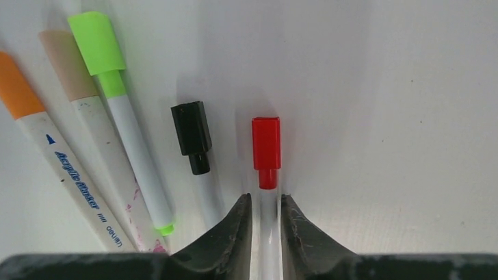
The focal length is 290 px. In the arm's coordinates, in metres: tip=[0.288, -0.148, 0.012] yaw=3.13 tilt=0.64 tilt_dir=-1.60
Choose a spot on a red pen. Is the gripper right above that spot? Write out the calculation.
Red pen: pixel (270, 236)
Going straight down, the gripper lands at: (266, 199)
Gap right in the image: about 0.001 m
Gap up in the image: about -0.021 m
Image right, in the arm's axes = (cos(yaw), sin(yaw)) = (cos(3.13), sin(3.13)) = (-1.000, 0.012)
Image up, in the arm's axes = (-sin(yaw), cos(yaw)) = (-0.012, -1.000)
Move = gap right * image right + gap up * image up = 0.001 * (-1.000, 0.012) + (-0.021) * (-0.012, -1.000) = (-0.001, 0.021) m
Target = tip + move = (0.288, -0.148) + (-0.001, 0.021) = (0.287, -0.127) m
Length of the move = sqrt((-0.001)^2 + 0.021^2) = 0.021 m
Lined up (within 0.02 m)? 0.021 >= 0.02, so no
